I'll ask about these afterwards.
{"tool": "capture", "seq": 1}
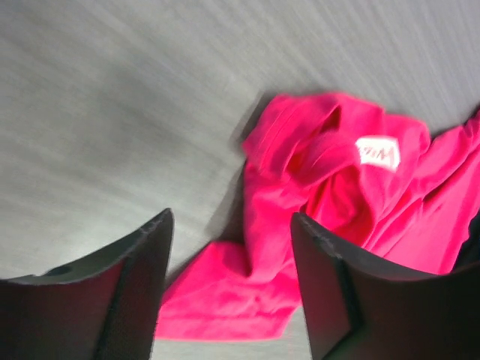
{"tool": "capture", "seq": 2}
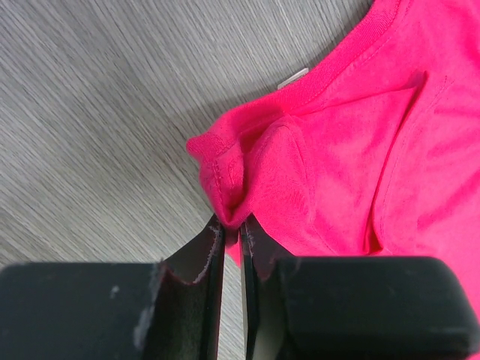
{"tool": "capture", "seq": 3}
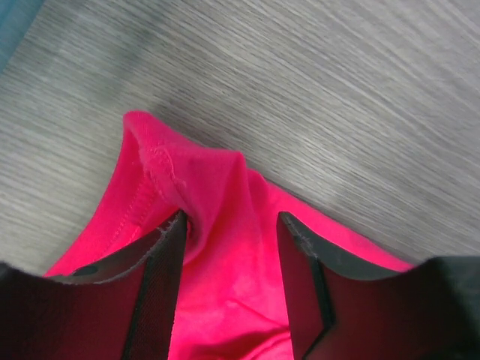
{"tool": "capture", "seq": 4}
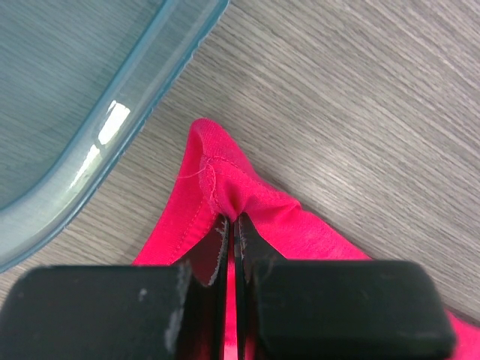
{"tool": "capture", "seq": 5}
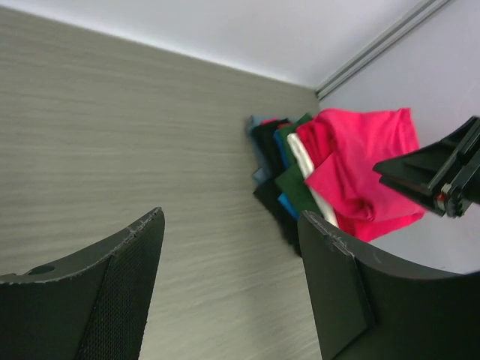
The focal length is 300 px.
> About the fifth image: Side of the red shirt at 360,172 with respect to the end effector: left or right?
Right.
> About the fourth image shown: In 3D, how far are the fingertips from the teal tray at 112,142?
8.7 centimetres.
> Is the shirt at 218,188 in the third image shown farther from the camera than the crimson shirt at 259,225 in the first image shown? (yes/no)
No.
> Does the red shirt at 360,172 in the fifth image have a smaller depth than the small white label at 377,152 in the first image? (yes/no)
No.
